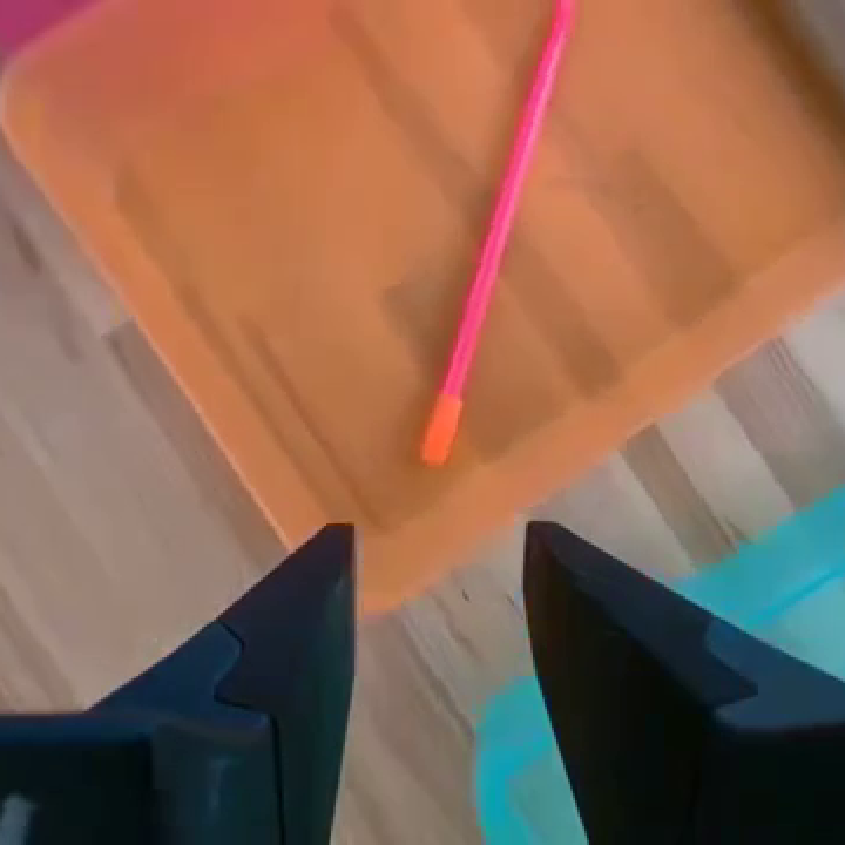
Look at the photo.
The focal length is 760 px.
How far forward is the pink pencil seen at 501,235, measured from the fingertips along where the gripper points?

Roughly 190 mm.

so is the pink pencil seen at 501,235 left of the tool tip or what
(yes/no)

no

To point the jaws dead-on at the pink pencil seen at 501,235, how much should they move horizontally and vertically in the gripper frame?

Right: 34 mm / up: 22 mm.

